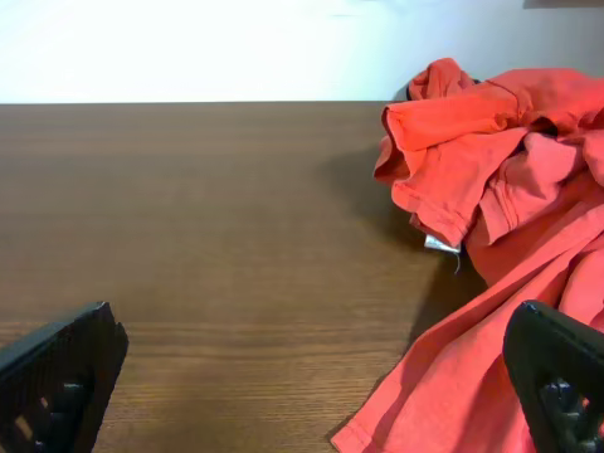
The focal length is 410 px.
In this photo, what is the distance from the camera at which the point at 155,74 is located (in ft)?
1.823

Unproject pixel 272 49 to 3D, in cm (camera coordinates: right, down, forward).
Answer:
(-3.9, -23.4, 54.0)

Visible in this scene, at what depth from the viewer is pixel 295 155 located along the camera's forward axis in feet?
1.541

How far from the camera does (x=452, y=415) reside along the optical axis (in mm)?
216

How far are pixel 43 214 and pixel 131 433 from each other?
0.246 metres

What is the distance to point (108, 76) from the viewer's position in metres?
0.555

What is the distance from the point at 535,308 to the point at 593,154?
0.235 m

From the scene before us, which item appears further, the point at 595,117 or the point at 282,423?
the point at 595,117

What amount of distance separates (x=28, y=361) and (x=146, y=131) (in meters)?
0.488

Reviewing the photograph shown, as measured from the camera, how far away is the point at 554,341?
81 mm

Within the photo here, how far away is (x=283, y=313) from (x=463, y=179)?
0.166m

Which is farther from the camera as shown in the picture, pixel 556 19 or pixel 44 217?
pixel 556 19

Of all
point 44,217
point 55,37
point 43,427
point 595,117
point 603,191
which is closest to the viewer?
point 43,427

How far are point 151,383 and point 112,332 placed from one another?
0.176m

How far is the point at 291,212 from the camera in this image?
38.9cm

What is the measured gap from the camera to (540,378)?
0.086m

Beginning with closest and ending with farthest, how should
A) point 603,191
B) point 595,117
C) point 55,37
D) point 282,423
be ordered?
point 282,423
point 603,191
point 595,117
point 55,37

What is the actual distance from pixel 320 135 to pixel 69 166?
0.939 feet

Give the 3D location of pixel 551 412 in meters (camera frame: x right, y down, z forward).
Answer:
(0.052, 0.038, 0.082)

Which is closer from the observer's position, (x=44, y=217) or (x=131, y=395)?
(x=131, y=395)

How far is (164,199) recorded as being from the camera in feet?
1.318

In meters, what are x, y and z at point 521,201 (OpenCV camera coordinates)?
(0.153, -0.017, 0.278)

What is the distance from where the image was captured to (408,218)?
381 millimetres
